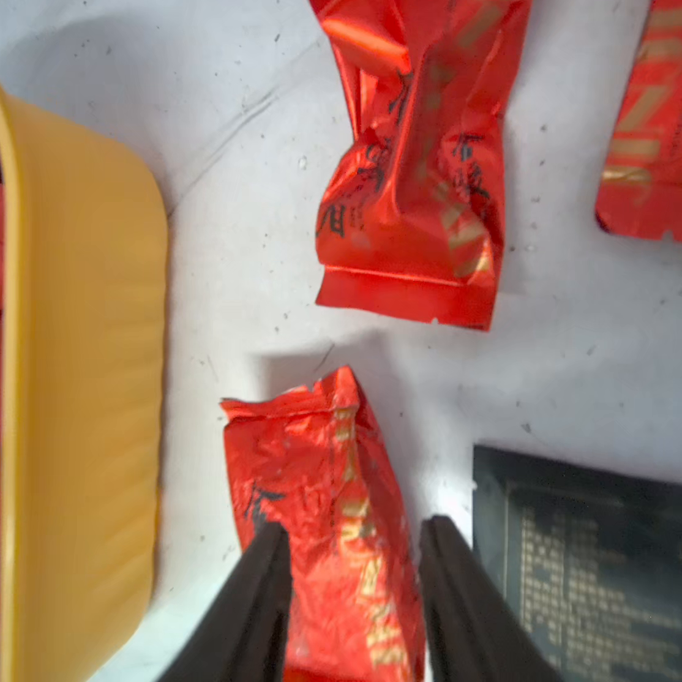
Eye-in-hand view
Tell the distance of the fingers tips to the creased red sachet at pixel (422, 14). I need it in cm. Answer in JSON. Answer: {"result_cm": 11.5}
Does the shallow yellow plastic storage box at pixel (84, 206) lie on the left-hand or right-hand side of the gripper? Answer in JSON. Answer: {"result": "left"}
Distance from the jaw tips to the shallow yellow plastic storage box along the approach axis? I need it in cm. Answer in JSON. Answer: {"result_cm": 7.3}
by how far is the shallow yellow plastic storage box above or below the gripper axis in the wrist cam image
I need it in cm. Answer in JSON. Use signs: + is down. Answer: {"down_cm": -5.4}
